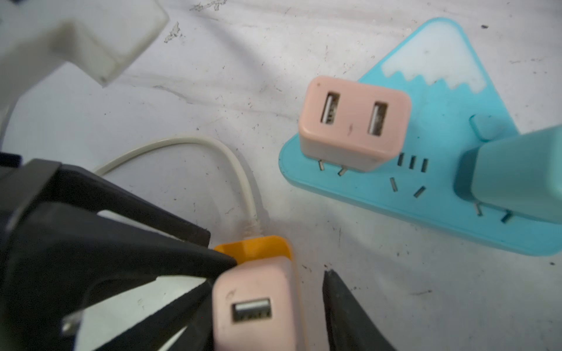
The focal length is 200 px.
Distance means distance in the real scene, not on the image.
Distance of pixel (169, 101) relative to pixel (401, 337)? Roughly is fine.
About 10 in.

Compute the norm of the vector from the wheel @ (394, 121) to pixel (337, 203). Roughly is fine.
The camera can't see the wheel from here.

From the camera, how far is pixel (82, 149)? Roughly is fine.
Maybe 7 in.

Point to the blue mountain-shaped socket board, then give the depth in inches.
(440, 188), 4 in

